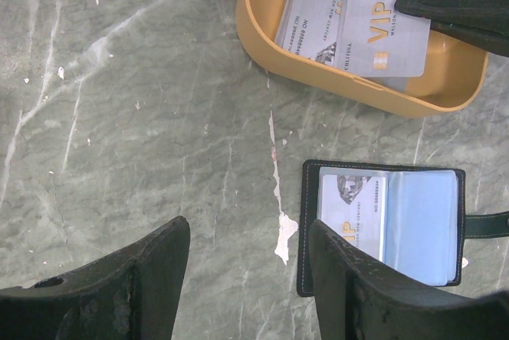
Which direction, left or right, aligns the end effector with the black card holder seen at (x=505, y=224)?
Right.
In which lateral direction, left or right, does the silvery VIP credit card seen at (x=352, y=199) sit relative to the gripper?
Right.
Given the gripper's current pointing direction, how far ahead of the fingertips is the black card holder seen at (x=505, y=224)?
3.5 inches.
